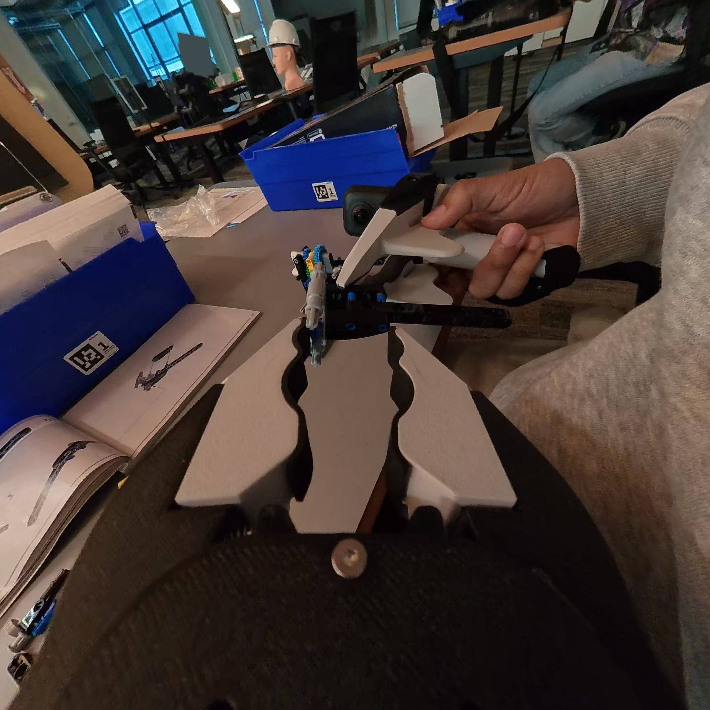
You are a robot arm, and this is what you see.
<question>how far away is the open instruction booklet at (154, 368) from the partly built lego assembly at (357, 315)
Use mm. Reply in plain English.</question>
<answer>That's roughly 277mm.</answer>
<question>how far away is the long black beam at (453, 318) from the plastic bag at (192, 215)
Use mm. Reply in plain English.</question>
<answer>That's roughly 634mm.</answer>
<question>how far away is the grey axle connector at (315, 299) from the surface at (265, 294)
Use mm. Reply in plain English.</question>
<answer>That's roughly 272mm.</answer>
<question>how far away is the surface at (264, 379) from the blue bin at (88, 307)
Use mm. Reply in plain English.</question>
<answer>That's roughly 319mm.</answer>
